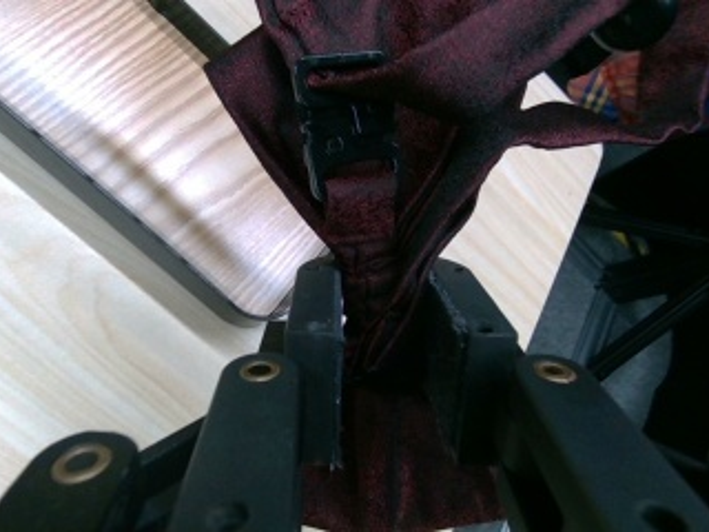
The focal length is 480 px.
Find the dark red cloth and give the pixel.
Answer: (360, 216)
